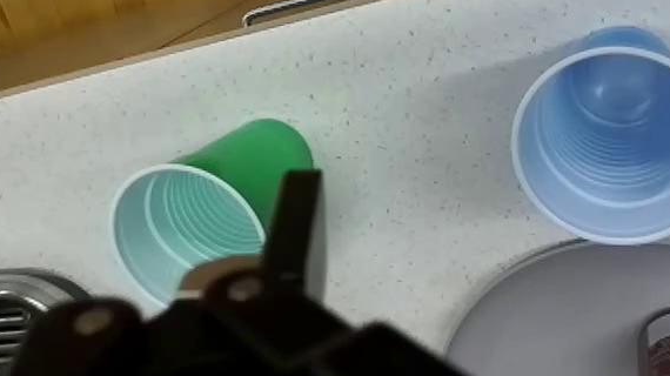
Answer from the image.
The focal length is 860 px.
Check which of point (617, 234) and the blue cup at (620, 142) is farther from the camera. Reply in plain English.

The blue cup at (620, 142) lies farther out.

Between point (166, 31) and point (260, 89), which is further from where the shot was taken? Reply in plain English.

Point (166, 31), I'd say.

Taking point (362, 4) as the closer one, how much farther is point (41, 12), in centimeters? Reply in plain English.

Just about 111.9 cm.

